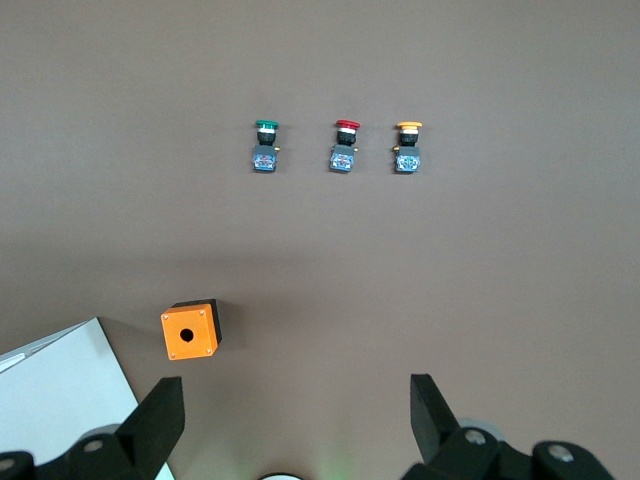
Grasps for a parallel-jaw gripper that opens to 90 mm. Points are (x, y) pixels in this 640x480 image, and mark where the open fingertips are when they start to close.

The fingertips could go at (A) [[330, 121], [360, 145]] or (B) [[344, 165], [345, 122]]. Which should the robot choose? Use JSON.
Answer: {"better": "A", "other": "finger_hits_object"}

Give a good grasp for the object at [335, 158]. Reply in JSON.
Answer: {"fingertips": [[328, 143], [360, 150]]}

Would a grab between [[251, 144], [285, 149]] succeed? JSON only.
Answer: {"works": true}

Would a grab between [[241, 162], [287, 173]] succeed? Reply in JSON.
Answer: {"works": true}

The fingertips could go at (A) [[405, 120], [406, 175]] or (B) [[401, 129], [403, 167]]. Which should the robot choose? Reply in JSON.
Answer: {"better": "A", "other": "too_narrow"}

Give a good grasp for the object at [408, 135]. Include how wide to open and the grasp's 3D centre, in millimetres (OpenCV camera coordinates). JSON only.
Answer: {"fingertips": [[388, 147], [423, 148]], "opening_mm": 57, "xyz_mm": [135, -151, 626]}

